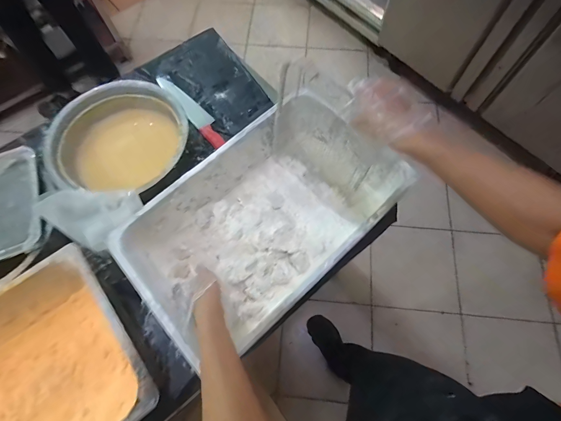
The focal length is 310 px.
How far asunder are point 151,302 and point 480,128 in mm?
1850

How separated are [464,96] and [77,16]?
1.967m

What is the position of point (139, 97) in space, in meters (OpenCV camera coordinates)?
(-0.341, -0.274, 0.754)

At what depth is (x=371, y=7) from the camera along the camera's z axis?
1880 millimetres

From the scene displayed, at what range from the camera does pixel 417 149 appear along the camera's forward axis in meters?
0.417

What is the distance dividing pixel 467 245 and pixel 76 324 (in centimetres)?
152.1

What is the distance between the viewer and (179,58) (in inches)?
37.09

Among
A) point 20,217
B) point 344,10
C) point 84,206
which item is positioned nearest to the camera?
point 84,206

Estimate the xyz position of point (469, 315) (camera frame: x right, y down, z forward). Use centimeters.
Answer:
(84.6, 47.2, 139.4)

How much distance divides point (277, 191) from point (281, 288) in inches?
8.70

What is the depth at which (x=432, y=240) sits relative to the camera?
1475 mm

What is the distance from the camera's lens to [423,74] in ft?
5.801

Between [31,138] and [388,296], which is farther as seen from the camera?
[388,296]

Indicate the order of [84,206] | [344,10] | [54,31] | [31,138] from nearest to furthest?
[84,206] < [31,138] < [54,31] < [344,10]

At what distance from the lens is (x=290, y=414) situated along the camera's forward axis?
4.099 ft

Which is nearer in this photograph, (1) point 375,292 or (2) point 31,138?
(2) point 31,138

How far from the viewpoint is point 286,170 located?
2.470 ft

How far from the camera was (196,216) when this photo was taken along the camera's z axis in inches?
27.30

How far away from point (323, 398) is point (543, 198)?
121.0cm

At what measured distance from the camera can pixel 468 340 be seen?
4.489 feet

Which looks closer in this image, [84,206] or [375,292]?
[84,206]

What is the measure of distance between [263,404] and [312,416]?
0.343 metres

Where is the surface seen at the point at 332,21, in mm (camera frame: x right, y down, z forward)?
(350, -1274, 2101)
